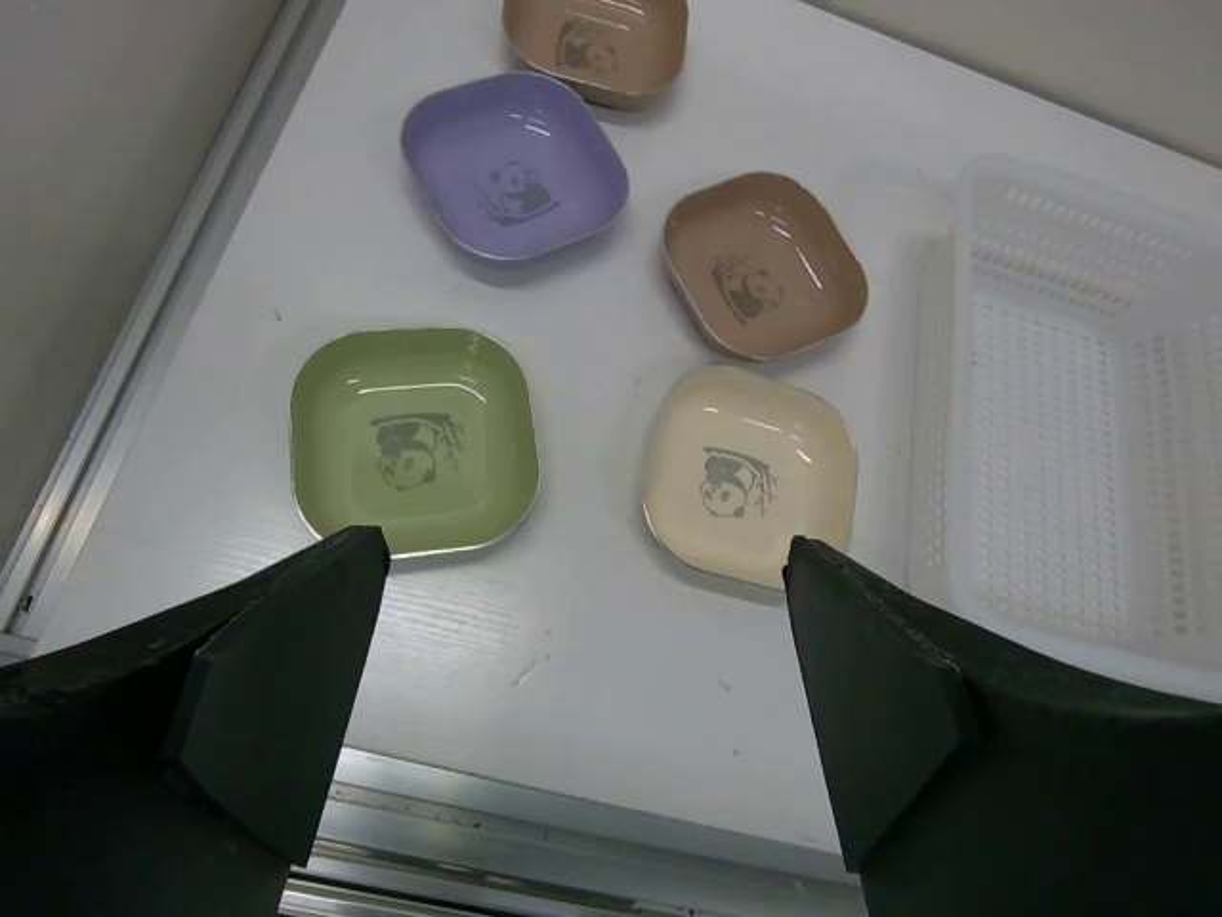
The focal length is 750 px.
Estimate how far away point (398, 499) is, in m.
0.465
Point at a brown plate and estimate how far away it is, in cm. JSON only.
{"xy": [770, 277], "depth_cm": 57.8}
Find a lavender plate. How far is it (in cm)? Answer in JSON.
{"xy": [520, 172], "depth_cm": 55.6}
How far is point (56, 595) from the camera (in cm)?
41.6
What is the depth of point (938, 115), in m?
0.675
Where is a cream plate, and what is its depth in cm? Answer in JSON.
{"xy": [753, 457], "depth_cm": 53.0}
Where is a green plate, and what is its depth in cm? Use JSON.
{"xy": [413, 428], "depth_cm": 48.1}
